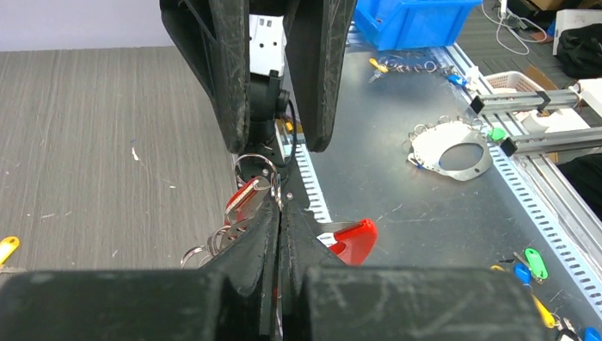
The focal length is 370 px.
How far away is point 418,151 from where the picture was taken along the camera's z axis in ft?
2.203

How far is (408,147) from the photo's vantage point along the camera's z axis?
26.74 inches

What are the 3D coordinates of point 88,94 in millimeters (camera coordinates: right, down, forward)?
(-380, -136, 640)

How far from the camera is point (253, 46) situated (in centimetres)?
49.2

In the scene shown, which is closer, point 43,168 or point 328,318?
point 328,318

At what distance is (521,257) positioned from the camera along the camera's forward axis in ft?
1.896

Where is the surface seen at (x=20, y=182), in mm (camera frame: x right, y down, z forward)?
(-410, 18, 518)

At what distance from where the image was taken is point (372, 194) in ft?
1.983

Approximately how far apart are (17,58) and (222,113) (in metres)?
0.758

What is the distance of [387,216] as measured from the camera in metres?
0.583

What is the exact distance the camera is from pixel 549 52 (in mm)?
2533

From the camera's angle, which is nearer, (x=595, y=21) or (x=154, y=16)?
(x=154, y=16)

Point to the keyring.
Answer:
(255, 167)

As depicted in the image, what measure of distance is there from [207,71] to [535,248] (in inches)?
24.34

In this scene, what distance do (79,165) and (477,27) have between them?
2.761 metres

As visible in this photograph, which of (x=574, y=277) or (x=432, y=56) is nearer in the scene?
(x=574, y=277)

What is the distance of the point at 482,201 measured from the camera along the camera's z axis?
631mm

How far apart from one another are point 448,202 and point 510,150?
7.61 inches
